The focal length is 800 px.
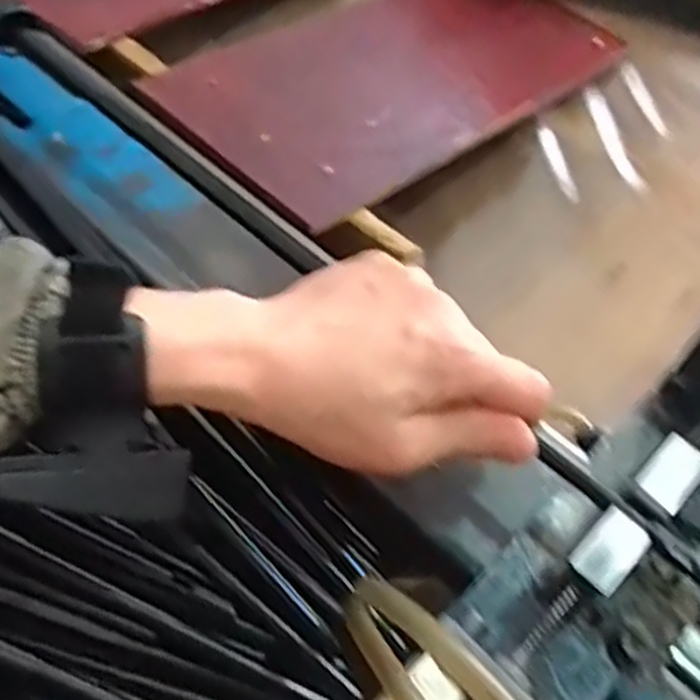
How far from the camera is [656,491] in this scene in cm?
30.2

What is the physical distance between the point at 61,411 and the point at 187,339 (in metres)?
0.05

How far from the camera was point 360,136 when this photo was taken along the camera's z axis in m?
0.49

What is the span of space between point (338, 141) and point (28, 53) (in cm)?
18.6

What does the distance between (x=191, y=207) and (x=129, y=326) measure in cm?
18.4

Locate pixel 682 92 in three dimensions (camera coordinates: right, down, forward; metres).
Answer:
(0.262, -0.203, 0.623)

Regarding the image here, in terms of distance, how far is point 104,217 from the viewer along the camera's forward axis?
0.44 meters

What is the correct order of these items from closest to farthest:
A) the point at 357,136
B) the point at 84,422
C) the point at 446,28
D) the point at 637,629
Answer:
the point at 84,422, the point at 637,629, the point at 357,136, the point at 446,28

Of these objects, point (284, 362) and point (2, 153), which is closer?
point (284, 362)

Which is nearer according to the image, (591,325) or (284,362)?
(284,362)

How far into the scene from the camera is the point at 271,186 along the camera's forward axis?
45.9cm

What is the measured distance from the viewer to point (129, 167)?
18.06 inches

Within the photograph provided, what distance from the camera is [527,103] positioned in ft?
1.87

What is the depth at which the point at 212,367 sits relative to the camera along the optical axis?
0.28 meters

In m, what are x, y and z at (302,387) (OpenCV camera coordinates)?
(-0.017, 0.013, 0.289)

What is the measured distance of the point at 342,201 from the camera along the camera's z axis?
1.522 ft

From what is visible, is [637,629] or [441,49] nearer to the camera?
[637,629]

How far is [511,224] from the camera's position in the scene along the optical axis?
0.58 m

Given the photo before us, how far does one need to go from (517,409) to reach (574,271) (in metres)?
0.23

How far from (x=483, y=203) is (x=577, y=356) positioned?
140mm

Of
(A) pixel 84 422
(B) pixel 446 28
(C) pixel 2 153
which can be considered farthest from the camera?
(B) pixel 446 28

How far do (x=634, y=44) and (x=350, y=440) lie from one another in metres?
0.49

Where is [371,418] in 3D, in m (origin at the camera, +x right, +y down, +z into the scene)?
(0.008, 0.024, 0.290)
